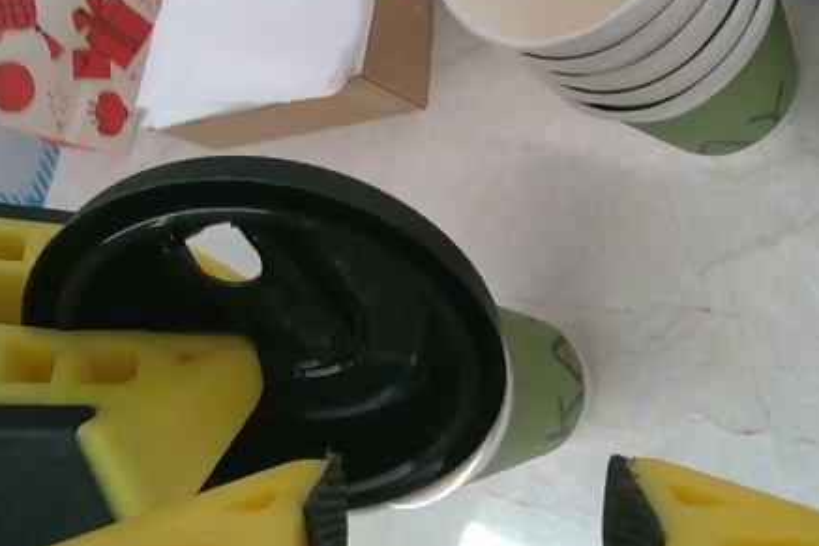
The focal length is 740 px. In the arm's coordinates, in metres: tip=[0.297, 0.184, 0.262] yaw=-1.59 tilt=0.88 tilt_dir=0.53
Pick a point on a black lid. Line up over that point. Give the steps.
Black lid: pixel (368, 318)
Where the gripper would land: (805, 435)
Gap right in the picture ≈ -0.052 m
Gap up in the picture ≈ 0.031 m
Picture right, in the arm's axes = (cos(yaw), sin(yaw)) = (cos(-1.59), sin(-1.59)) = (-0.019, -1.000)
Picture up, in the arm's axes = (-sin(yaw), cos(yaw)) = (1.000, -0.019)
Move = gap right × picture right + gap up × picture up = -0.052 × (-0.019, -1.000) + 0.031 × (1.000, -0.019) = (0.032, 0.051) m
Goal = tip + move = (0.297, 0.184) + (0.032, 0.051) = (0.329, 0.235) m
Distance to move = √(0.032² + 0.051²) = 0.060 m
Lined up before the move (within 0.02 m)? 0.060 ≥ 0.02, so no
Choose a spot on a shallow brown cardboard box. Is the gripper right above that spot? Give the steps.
Shallow brown cardboard box: pixel (392, 83)
Where the gripper would land: (805, 435)
Gap right in the picture ≈ -0.189 m
Gap up in the picture ≈ 0.193 m
Picture right, in the arm's axes = (cos(yaw), sin(yaw)) = (cos(-1.59), sin(-1.59)) = (-0.019, -1.000)
Picture up, in the arm's axes = (-sin(yaw), cos(yaw)) = (1.000, -0.019)
Move = gap right × picture right + gap up × picture up = -0.189 × (-0.019, -1.000) + 0.193 × (1.000, -0.019) = (0.197, 0.185) m
Goal = tip + move = (0.297, 0.184) + (0.197, 0.185) = (0.494, 0.369) m
Distance to move = √(0.197² + 0.185²) = 0.270 m
Lined up (within 0.02 m)? 0.270 ≥ 0.02, so no
